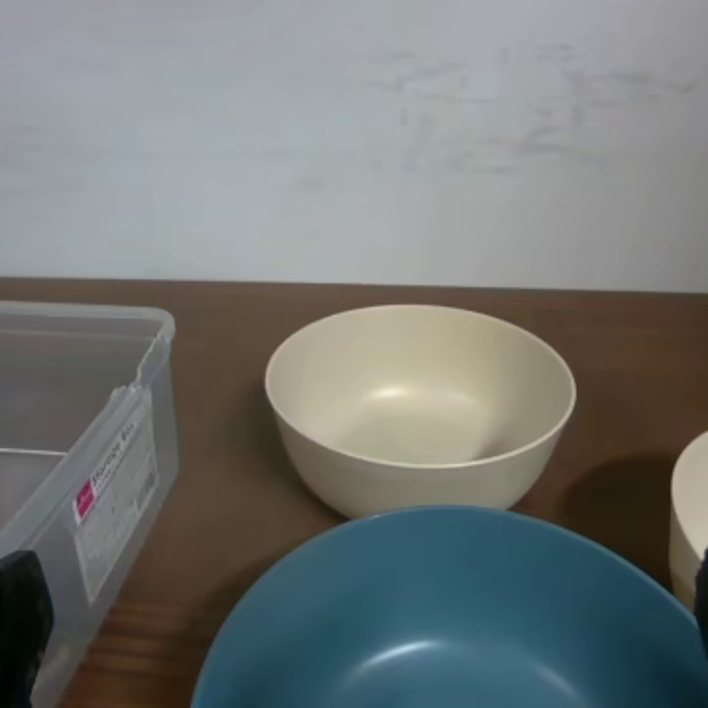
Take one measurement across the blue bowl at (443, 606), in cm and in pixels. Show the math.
Physical span ≈ 15.2 cm
Edge pixels: (236, 607), (681, 607)
Apparent span = 681 − 236 = 445 px
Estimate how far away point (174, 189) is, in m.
0.60
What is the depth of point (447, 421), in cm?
42.4
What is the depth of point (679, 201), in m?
0.58
